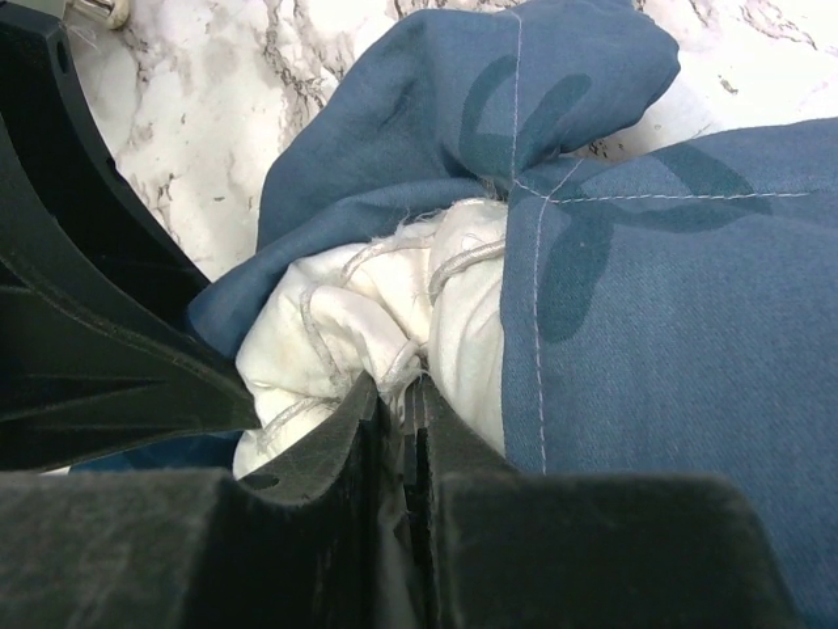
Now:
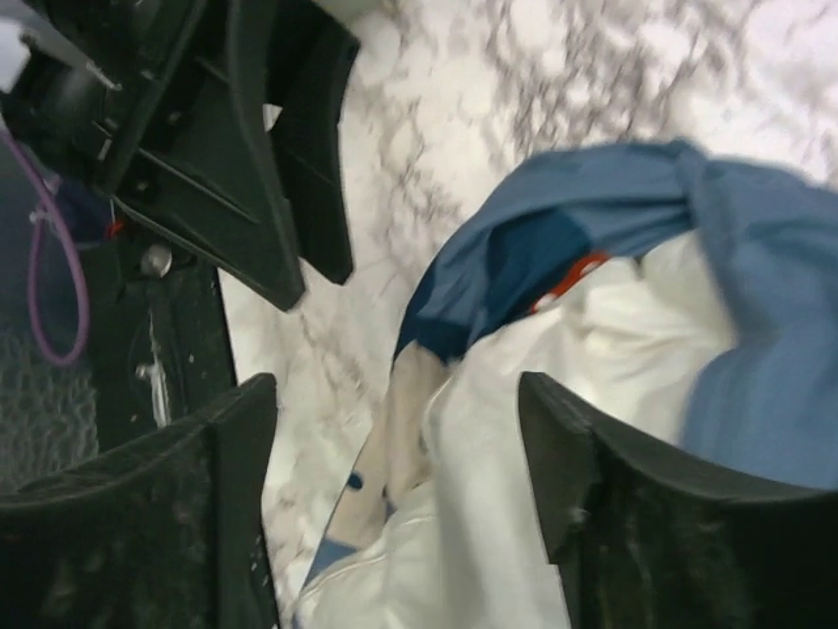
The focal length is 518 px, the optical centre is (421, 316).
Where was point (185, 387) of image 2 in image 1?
out of view
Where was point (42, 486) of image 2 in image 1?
on the gripper
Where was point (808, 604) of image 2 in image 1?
on the gripper
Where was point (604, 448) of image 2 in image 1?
on the gripper
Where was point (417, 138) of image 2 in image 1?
hidden
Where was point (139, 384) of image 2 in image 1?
out of view
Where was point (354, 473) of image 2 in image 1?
out of view
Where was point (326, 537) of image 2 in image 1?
out of view
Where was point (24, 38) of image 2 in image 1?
out of view
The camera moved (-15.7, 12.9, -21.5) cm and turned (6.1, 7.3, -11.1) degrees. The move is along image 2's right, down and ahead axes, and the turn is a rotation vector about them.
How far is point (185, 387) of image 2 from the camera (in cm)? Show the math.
Match in image 1: out of view, so can't triangulate
Estimated depth ≈ 44.0 cm
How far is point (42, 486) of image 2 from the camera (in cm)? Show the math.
Match in image 1: it moves with the camera, so can't triangulate
Estimated depth ≈ 7.2 cm
